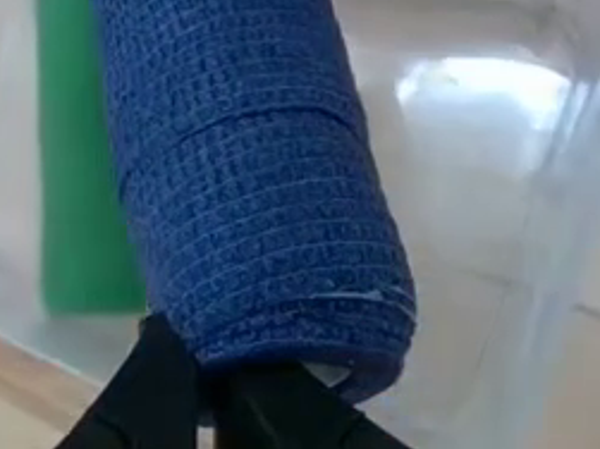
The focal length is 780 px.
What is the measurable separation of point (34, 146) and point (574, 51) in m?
0.164

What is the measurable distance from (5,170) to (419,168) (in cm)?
13.7

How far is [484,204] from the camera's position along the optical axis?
0.721ft

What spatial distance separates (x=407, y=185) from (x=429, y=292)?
0.030m

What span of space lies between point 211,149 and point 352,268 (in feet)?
0.079

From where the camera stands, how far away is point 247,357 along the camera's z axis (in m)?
0.090

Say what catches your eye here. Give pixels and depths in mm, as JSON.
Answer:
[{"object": "purple-blue wrapped cylinder", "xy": [245, 96], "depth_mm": 107}]

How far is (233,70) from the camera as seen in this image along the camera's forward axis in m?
0.108

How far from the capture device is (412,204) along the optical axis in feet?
0.734

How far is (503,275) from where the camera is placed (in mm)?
217

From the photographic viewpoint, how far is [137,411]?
0.073 m

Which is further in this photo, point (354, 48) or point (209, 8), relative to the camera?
point (354, 48)

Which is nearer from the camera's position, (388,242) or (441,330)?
(388,242)

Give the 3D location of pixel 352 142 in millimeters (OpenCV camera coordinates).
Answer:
(7, -11, 112)

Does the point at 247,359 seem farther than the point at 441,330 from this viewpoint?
No

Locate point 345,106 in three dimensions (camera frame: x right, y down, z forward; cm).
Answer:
(0.6, -1.7, 11.5)

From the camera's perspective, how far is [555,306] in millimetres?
214

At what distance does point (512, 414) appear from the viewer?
21.4cm
